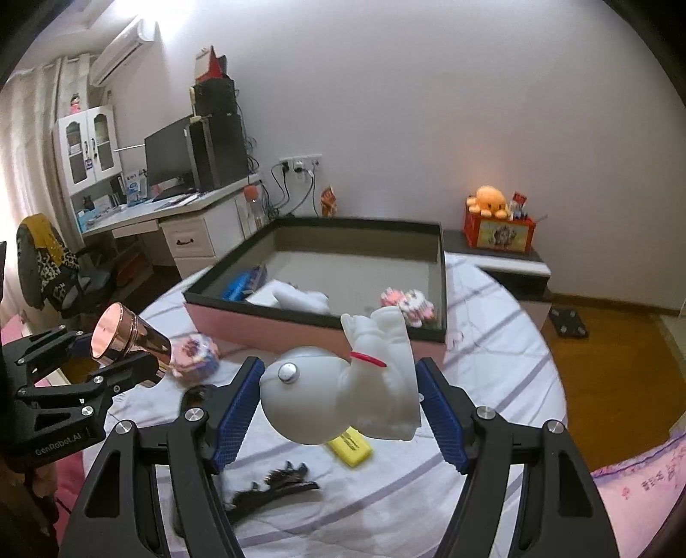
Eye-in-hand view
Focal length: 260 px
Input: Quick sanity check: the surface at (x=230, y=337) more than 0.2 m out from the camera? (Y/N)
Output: Y
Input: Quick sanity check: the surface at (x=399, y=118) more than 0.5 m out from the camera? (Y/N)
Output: Y
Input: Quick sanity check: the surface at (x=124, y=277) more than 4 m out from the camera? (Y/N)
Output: N
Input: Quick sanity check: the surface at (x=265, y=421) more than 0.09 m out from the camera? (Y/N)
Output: Y
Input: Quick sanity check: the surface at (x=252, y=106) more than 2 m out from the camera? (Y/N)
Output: N
